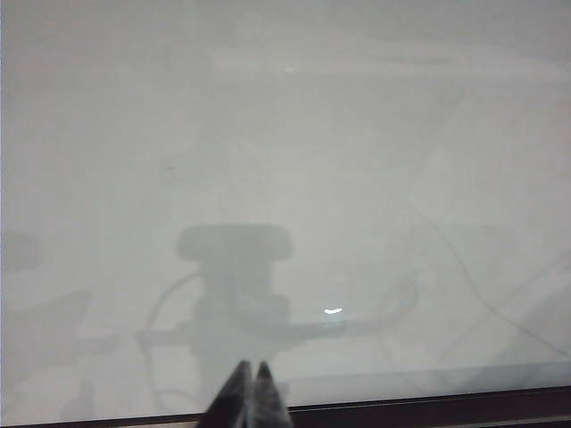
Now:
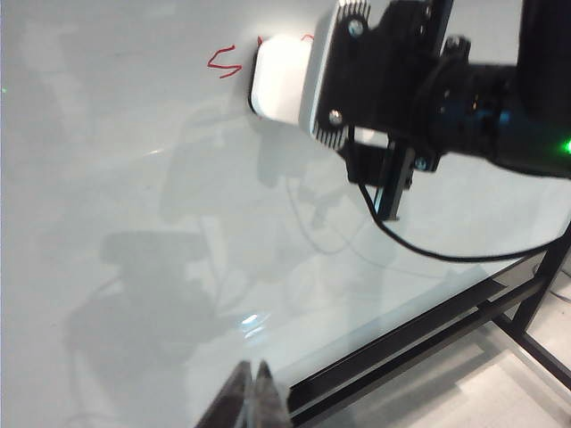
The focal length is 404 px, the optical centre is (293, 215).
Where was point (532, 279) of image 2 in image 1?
out of view
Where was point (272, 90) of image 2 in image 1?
out of view
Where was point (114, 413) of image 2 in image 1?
[196, 321]
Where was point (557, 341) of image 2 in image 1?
out of view
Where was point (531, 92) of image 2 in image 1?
moved
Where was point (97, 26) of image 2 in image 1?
out of view
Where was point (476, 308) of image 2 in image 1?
out of view
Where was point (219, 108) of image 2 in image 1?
out of view
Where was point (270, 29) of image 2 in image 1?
out of view
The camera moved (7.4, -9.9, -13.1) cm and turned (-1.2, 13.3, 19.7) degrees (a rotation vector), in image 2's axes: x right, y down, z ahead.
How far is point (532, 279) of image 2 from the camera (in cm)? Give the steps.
Match in image 1: out of view, so can't triangulate
Estimated depth ≈ 91.9 cm
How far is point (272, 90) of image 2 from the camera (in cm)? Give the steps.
Match in image 1: out of view, so can't triangulate
Estimated depth ≈ 32.8 cm
